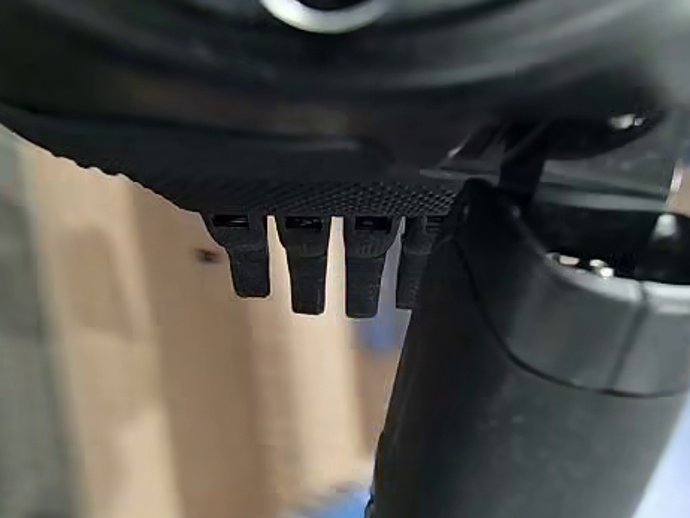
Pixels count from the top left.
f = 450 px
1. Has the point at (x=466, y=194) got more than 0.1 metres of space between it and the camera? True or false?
False.
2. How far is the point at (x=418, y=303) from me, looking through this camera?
0.071 metres.
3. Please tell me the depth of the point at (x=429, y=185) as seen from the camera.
0.077 metres.
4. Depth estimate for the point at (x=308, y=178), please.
0.066 metres.
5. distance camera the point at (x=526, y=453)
0.059 metres.
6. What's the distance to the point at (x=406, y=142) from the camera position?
0.057 metres.
